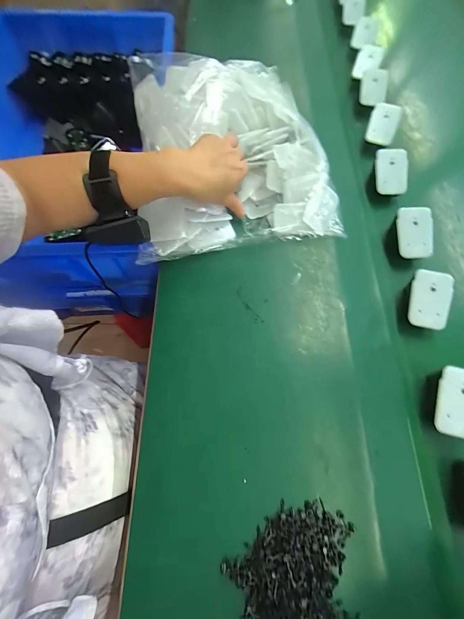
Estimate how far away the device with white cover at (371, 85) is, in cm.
48.2
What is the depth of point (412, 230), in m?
0.364
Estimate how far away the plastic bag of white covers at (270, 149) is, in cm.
40.4
